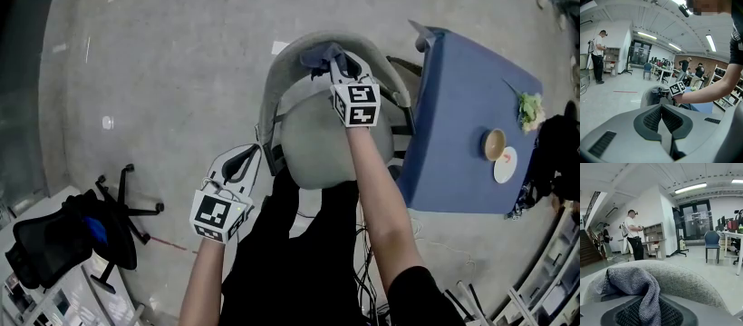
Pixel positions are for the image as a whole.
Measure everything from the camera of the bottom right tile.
> Tell me the distance from the camera to the surface at (656, 254). Use a full sentence.
The camera's distance to the surface at (656, 254) comes out to 261cm.
> Tell me the distance from the camera to the surface at (657, 202). Use a full sentence.
The camera's distance to the surface at (657, 202) comes out to 262cm.
> Tell me the distance from the camera to the surface at (681, 195). Use a full sentence.
The camera's distance to the surface at (681, 195) comes out to 368cm.
> Tell me the distance from the camera to the surface at (698, 240). Use a full sentence.
The camera's distance to the surface at (698, 240) comes out to 447cm.
> Tell me the distance from the camera to the surface at (614, 208). Use a full sentence.
The camera's distance to the surface at (614, 208) comes out to 294cm.
> Tell me the distance from the camera to the surface at (696, 215). Use a full sentence.
The camera's distance to the surface at (696, 215) comes out to 442cm.
> What's the distance from my viewpoint to the surface at (648, 239)? Use a full sentence.
The depth of the surface at (648, 239) is 304cm.
> How far off is the surface at (681, 195) from the surface at (648, 239)? Use a full sentence.
distance from the surface at (648, 239) to the surface at (681, 195) is roughly 295cm
